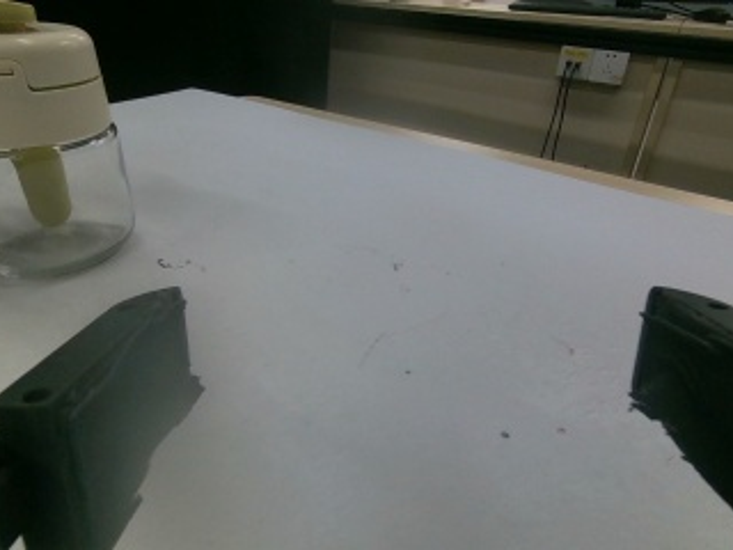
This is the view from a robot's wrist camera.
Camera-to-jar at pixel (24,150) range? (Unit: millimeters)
~226mm.
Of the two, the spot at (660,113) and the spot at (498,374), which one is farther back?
The spot at (660,113).
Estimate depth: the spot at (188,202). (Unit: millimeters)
~350mm.
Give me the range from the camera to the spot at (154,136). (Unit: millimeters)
~477mm.
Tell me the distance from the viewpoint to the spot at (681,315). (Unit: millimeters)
~76mm.
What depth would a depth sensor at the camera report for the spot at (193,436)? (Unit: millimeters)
~177mm.
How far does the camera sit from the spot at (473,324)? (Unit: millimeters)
~241mm.
